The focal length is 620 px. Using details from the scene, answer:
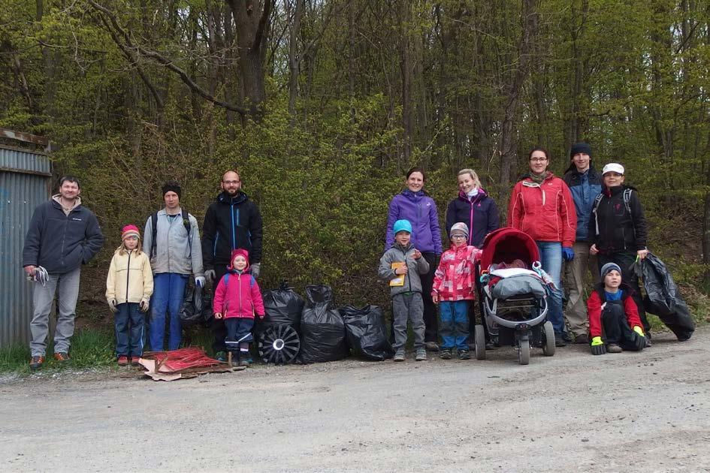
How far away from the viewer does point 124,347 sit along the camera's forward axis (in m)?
7.88

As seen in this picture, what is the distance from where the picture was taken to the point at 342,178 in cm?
938

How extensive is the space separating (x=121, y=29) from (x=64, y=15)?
89 cm

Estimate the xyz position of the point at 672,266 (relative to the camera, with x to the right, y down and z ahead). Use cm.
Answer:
(591, 55, 1148)

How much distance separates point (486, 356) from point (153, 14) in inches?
441

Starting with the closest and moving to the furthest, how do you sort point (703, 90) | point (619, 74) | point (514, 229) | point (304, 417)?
point (304, 417) < point (514, 229) < point (703, 90) < point (619, 74)

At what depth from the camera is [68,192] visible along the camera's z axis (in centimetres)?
786

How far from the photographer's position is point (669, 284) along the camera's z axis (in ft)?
25.3

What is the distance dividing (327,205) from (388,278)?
77.2 inches

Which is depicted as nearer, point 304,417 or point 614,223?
point 304,417

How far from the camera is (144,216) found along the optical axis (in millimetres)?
9148

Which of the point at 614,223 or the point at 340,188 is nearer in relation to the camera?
the point at 614,223

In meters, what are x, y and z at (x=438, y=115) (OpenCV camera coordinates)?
(2.66, -3.85, 19.66)

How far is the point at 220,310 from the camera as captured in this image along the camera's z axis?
7660 millimetres

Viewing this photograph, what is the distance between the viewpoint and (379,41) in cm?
1872

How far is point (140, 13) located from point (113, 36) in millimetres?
3666

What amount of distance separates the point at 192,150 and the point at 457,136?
1208cm

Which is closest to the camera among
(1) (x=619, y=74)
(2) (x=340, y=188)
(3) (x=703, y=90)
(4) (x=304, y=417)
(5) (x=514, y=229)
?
(4) (x=304, y=417)

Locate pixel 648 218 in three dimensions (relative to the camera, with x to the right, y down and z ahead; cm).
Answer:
(630, -40, 1323)

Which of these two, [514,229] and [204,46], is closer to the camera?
[514,229]

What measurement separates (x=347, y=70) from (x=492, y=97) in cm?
508

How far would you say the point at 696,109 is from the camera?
45.1 ft

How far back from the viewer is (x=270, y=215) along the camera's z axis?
9.24 metres
